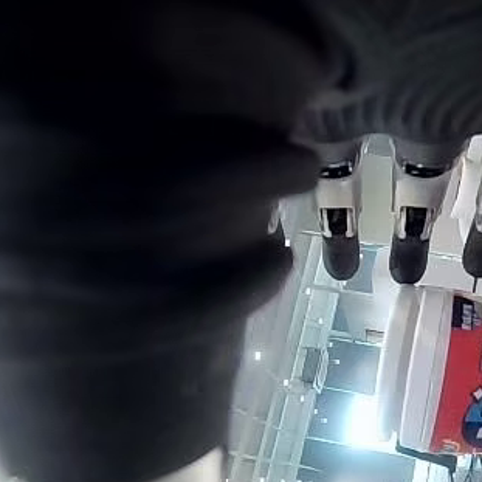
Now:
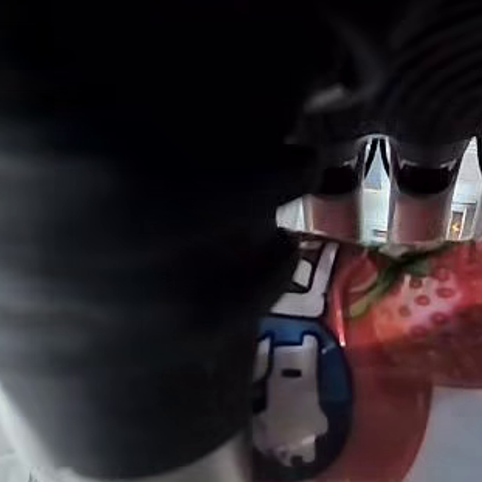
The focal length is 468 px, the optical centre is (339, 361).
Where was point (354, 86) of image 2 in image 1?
on the gripper
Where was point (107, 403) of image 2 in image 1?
on the gripper
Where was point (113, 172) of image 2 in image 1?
on the gripper
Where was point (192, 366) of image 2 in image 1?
on the gripper
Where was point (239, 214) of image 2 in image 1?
on the gripper
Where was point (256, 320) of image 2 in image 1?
on the gripper
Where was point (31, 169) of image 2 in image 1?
on the gripper
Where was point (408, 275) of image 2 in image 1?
moved
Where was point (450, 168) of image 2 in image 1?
on the gripper
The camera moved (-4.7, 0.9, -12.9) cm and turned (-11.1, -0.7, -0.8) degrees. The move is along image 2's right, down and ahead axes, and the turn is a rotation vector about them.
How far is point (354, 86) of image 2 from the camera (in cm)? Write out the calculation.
In image 1: it moves with the camera, so can't triangulate
Depth by eye ≈ 6.2 cm
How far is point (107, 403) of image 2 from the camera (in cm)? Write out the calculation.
In image 1: it moves with the camera, so can't triangulate
Depth by eye ≈ 5.7 cm
